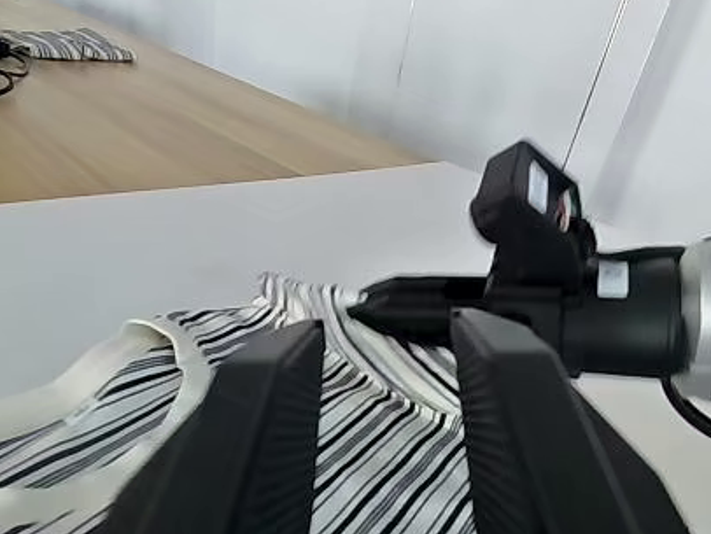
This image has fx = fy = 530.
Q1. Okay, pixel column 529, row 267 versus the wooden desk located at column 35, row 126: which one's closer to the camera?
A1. Pixel column 529, row 267

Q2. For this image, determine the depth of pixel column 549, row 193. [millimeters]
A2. 216 mm

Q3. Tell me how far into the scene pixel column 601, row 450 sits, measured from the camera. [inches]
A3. 2.4 in

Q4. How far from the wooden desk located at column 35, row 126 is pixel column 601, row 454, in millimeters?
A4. 730 mm

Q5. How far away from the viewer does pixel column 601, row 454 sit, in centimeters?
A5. 6.0 cm

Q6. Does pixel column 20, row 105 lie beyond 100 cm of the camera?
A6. Nope

